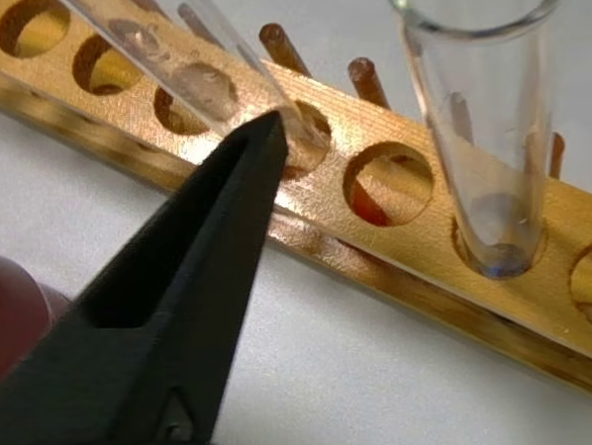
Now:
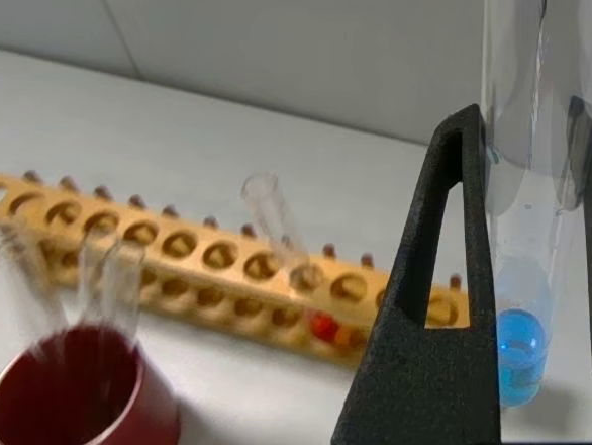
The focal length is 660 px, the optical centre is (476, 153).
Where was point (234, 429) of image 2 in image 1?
hidden
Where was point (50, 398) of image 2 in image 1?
out of view
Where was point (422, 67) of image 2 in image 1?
out of view
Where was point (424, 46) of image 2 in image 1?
out of view
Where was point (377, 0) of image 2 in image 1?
out of view
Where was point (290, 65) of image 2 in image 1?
out of view
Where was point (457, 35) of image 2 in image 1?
out of view
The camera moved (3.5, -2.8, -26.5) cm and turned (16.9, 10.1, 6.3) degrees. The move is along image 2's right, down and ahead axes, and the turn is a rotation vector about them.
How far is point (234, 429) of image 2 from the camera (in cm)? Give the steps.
Match in image 1: hidden, so can't triangulate
Depth by eye ≈ 43.6 cm
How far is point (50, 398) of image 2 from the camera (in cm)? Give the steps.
Match in image 1: out of view, so can't triangulate
Depth by eye ≈ 39.1 cm
